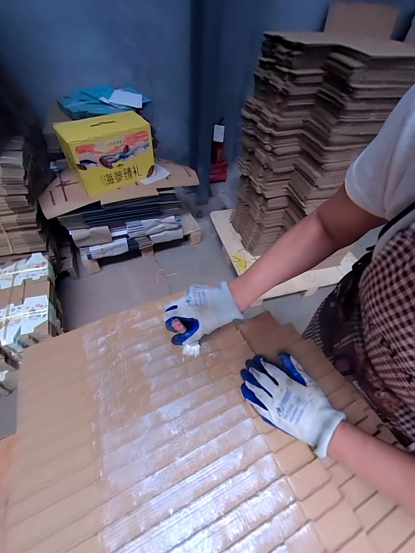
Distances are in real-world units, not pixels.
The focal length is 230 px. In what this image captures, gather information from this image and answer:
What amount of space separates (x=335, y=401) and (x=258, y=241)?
1152mm

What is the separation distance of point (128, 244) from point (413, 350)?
1.402 meters

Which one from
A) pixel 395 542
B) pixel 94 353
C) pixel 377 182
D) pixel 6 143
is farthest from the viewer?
pixel 6 143

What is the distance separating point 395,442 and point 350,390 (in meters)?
0.095

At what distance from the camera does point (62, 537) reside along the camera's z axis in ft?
1.004

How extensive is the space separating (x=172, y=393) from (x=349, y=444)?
282 millimetres

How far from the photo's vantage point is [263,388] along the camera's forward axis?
39.8 centimetres

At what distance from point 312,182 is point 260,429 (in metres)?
1.074

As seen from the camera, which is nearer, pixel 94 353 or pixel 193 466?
pixel 193 466

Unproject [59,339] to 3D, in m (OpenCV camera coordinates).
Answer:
(-0.320, 0.136, 0.508)

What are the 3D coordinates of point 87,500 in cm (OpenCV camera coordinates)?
(-16.8, 31.4, 32.8)

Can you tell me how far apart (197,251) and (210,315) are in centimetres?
135.5

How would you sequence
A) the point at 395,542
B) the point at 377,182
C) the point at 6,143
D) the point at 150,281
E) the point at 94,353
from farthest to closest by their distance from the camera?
1. the point at 150,281
2. the point at 6,143
3. the point at 94,353
4. the point at 395,542
5. the point at 377,182

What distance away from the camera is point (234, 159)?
2.482 m

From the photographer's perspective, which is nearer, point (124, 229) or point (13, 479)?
point (13, 479)

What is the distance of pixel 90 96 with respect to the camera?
1332 millimetres

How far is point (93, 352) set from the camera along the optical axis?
482 millimetres

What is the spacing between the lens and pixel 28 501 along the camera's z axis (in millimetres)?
330

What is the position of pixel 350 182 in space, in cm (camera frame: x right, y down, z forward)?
(16.4, -10.8, 26.9)

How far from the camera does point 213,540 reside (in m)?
0.305

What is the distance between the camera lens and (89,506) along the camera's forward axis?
324mm

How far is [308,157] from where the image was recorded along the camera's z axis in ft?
3.388

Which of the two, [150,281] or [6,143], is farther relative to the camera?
[150,281]
